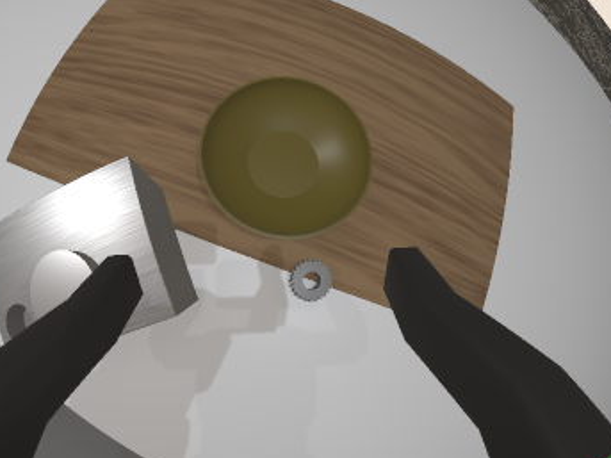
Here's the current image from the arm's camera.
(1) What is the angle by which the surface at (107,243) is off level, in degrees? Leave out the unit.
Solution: 0
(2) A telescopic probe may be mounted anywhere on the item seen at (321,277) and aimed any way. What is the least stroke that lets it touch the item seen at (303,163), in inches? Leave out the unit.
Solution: 0.8
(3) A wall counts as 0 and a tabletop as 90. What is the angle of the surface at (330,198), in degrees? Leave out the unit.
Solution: 57
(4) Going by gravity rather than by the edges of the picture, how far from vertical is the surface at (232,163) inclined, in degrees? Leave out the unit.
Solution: 62
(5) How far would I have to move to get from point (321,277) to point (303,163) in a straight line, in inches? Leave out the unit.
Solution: 3.6
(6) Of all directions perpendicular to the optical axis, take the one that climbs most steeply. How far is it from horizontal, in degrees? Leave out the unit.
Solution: 13
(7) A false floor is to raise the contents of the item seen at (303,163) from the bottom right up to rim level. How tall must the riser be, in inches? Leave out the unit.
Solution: 1.1
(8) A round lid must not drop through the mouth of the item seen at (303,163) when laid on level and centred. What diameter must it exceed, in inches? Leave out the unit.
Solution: 4.8
